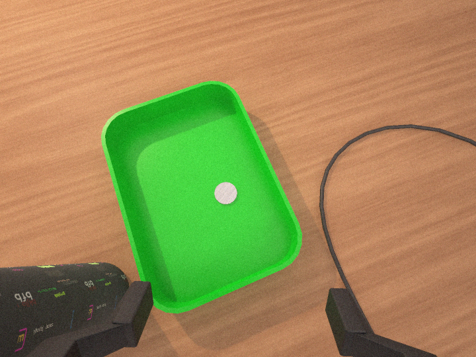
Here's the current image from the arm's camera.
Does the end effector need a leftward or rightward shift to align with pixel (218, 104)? left
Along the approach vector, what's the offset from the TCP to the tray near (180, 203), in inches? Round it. approx. 4 in
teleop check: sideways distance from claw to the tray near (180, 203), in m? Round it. left: 0.06 m
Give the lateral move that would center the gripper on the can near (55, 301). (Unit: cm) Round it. left: 9 cm
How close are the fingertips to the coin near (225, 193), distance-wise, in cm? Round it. approx. 12 cm
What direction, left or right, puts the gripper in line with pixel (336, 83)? right
